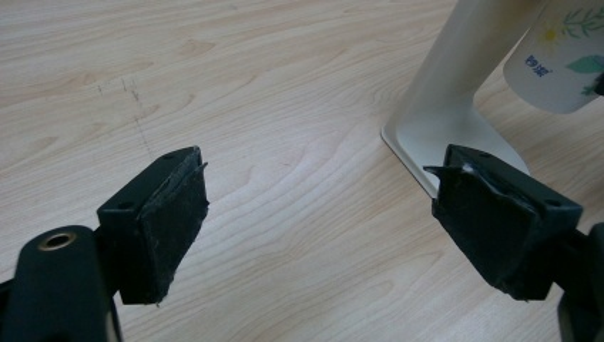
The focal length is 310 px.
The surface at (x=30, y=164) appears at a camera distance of 0.232 meters.
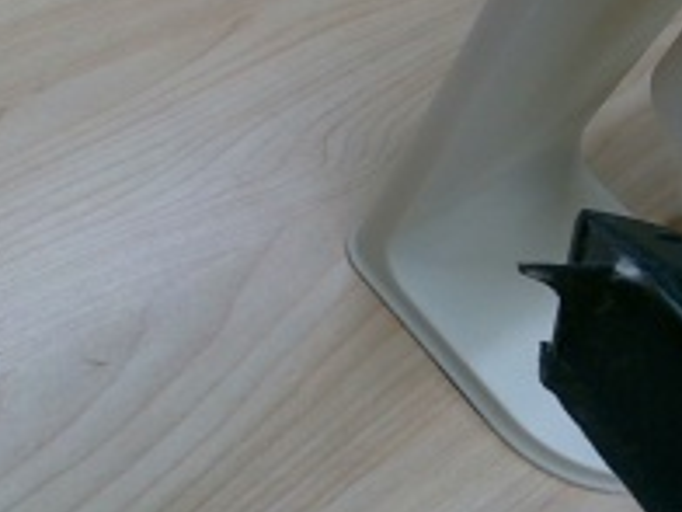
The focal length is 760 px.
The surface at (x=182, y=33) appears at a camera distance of 0.307 meters.
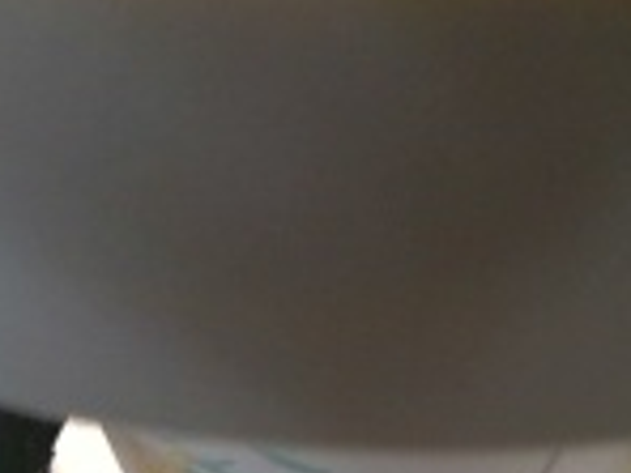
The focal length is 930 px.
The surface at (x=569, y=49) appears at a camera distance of 0.041 meters.
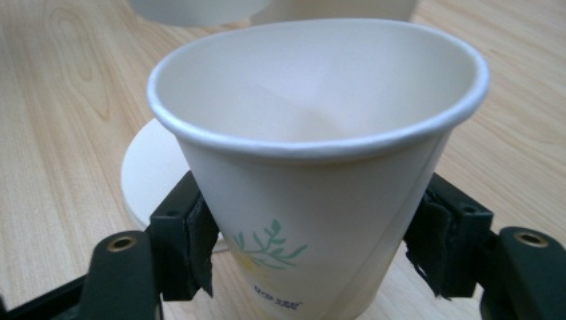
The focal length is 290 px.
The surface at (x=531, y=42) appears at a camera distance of 0.251 meters.
